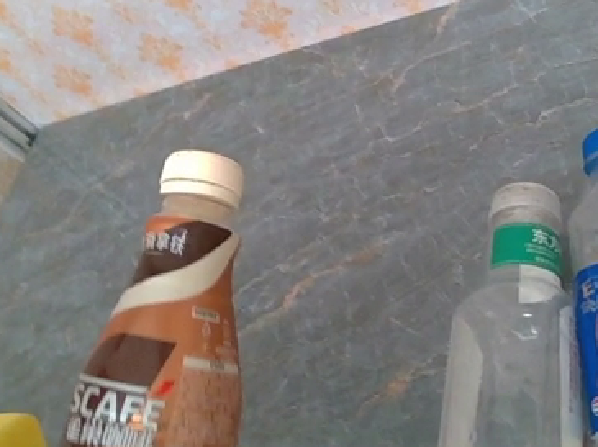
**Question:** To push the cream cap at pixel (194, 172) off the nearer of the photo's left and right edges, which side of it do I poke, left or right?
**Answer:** right

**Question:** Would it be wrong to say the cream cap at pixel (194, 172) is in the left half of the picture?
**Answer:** no

